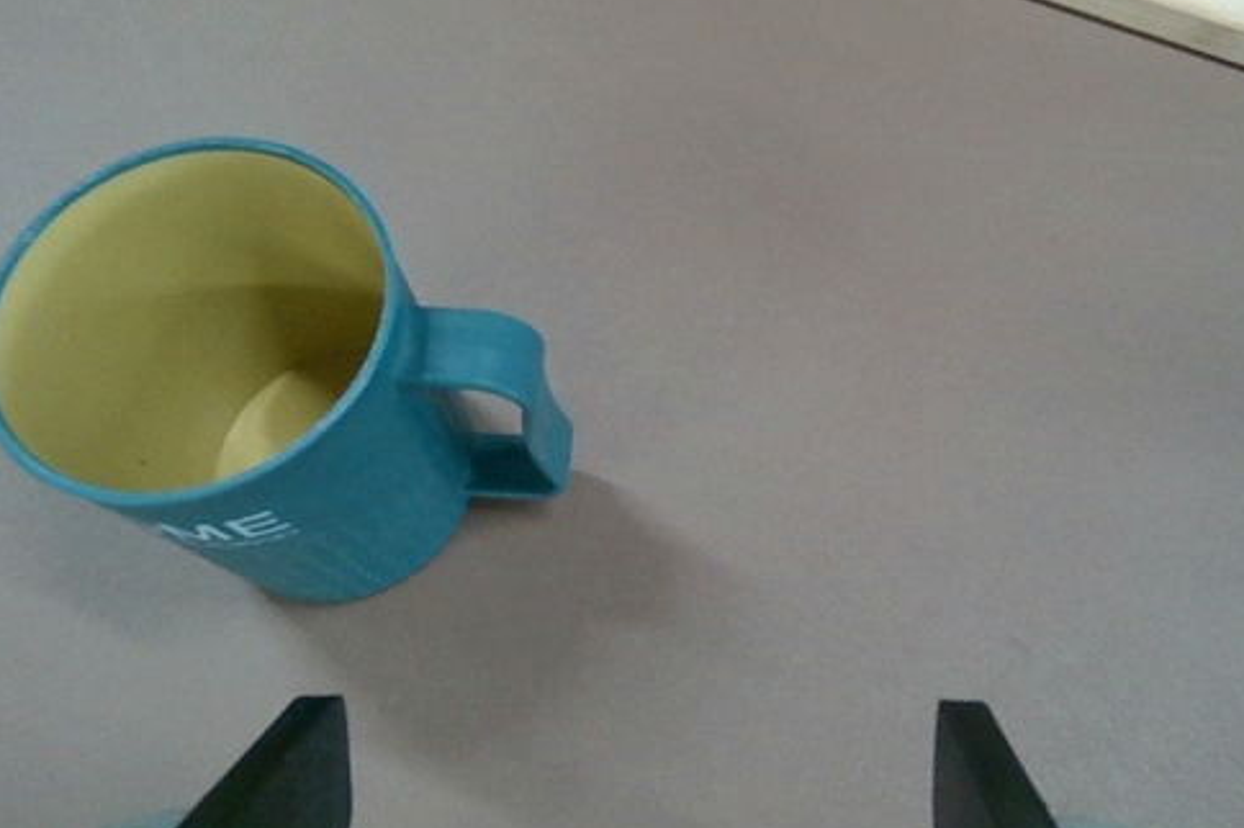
The length of the mug is about 13.0 cm.
The width across the mug works out to 8.0 cm.
